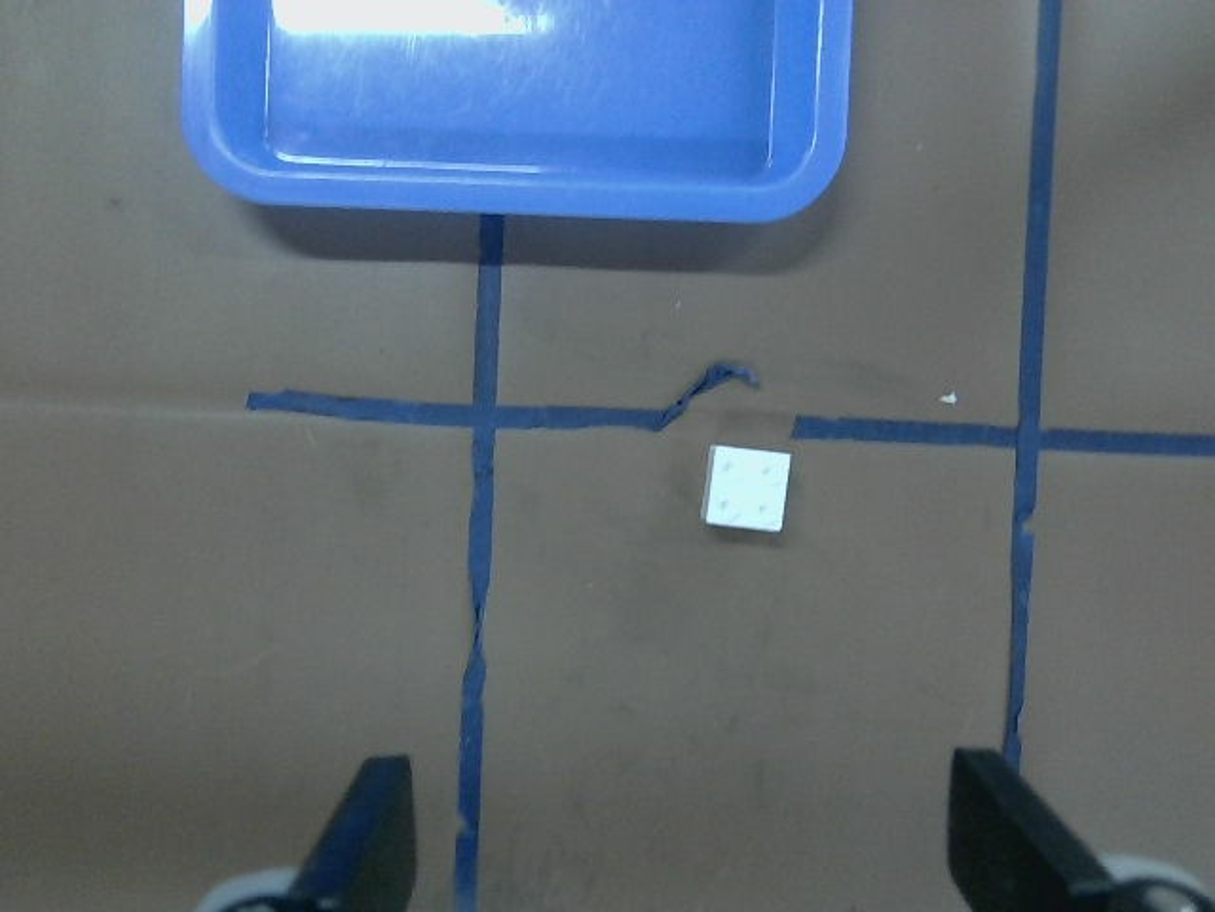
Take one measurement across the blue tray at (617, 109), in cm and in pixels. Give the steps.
Physical size ≈ 26.2 cm
Edge pixels: (183, 111), (845, 111)
Apparent size = 845 - 183 = 662 px
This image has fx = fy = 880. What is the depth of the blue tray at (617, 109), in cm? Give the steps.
Depth = focal length · physical size / apparent size = 880 · 26.2 / 662 = 34.8 cm
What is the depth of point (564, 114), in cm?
37.6
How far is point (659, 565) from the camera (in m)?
0.372
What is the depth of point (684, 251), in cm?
37.7
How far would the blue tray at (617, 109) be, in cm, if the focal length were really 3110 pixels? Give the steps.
Depth = focal length · physical size / apparent size = 3110 · 26.2 / 662 = 123.1 cm
